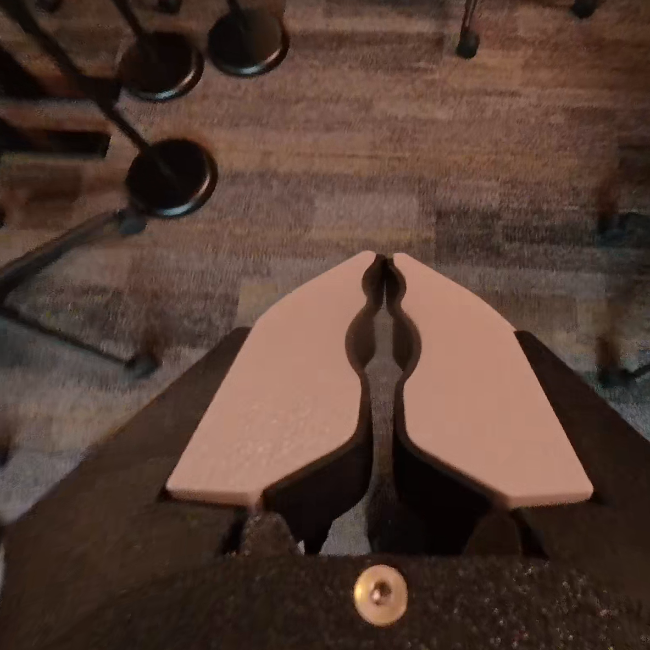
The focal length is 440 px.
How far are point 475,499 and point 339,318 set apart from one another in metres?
0.047

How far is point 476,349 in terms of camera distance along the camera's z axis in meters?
0.087

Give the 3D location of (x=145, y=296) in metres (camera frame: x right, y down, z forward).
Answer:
(-0.440, -0.079, 1.201)

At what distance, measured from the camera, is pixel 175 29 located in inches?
53.89

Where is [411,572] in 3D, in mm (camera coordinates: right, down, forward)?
(11, 28, 53)

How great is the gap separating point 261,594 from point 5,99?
70.36 inches

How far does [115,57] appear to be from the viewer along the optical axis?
1381mm

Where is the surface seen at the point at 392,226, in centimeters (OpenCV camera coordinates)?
(18.6, -26.4, 113.3)

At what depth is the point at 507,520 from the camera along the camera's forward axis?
60mm

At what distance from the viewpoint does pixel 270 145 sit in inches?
48.67

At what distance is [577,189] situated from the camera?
1073 millimetres

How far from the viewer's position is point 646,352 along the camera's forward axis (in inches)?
38.52

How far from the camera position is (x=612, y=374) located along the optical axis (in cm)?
93.5

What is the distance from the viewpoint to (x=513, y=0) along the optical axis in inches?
47.62
